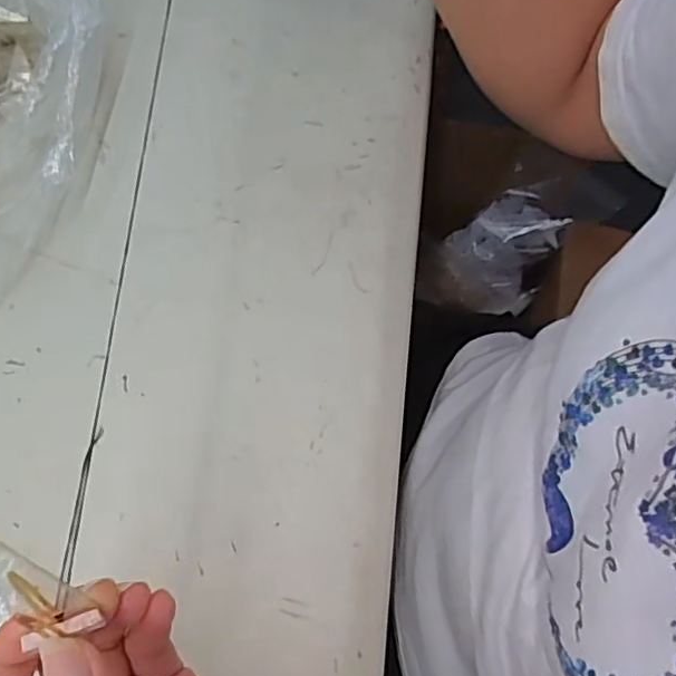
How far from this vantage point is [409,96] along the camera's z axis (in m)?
0.445

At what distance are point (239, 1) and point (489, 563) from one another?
0.402m

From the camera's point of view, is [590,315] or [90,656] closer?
[90,656]

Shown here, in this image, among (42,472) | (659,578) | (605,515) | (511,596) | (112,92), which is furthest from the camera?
(112,92)

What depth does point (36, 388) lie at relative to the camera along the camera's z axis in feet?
1.078

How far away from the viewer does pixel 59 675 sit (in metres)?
0.167

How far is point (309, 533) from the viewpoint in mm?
314

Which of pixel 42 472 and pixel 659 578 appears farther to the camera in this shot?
pixel 42 472

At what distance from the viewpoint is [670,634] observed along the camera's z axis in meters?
0.230

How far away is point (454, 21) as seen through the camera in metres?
0.412

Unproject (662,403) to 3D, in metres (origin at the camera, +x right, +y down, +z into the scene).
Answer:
(0.123, 0.027, 0.272)

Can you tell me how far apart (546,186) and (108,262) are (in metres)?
0.880

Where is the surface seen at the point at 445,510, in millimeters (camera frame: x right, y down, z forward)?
(63, 106, 398)

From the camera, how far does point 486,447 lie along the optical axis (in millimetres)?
411

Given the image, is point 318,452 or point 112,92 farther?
point 112,92

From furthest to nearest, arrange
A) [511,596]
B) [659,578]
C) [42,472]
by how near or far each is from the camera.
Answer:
[511,596] → [42,472] → [659,578]

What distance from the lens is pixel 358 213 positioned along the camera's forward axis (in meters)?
0.403

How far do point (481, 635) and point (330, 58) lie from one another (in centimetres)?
37.1

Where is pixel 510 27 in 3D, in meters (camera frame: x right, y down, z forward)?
(0.096, -0.180, 0.416)

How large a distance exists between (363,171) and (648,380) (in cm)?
21.0

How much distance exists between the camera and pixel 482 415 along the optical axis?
436mm

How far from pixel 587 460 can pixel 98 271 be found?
0.269 meters

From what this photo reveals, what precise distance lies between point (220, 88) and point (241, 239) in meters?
0.109
